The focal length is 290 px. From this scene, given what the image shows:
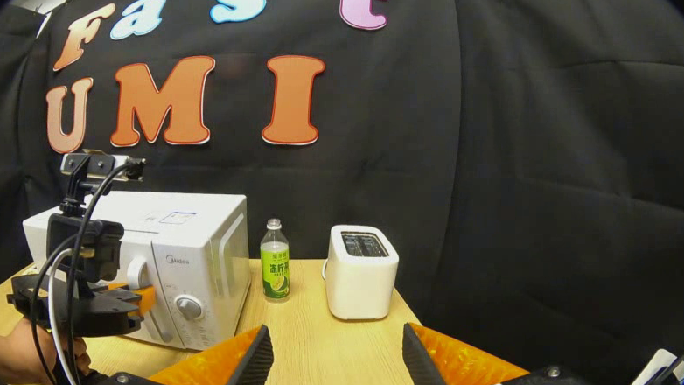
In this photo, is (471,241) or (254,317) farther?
(471,241)

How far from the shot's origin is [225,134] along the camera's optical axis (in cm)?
73.9

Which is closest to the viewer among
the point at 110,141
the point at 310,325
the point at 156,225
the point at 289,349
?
the point at 156,225

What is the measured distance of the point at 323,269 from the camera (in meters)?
0.752

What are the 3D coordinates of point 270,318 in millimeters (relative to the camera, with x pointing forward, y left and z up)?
(513, 147, -294)

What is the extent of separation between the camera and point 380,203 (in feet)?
2.811

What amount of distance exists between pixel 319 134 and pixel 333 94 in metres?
0.142

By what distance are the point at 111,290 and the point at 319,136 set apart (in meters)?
0.673

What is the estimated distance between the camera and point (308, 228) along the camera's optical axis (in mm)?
836

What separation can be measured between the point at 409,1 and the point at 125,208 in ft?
3.563

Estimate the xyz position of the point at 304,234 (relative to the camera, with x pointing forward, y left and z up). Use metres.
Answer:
(0.838, 0.113, -0.143)

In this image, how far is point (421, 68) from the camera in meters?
0.796

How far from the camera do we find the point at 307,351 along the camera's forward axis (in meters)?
0.417

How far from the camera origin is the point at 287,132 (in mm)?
768

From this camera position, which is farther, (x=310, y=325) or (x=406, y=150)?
(x=406, y=150)

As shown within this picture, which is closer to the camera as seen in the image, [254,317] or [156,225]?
[156,225]

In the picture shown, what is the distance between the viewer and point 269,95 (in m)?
0.737

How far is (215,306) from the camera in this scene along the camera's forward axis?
345 mm

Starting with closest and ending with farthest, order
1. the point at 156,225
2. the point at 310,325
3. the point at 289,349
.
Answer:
the point at 156,225, the point at 289,349, the point at 310,325

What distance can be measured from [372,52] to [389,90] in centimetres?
14.8

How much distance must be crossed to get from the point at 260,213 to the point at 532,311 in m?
0.855

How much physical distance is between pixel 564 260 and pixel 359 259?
0.529 metres

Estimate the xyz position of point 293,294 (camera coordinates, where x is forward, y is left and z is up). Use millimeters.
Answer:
(615, 114, -273)
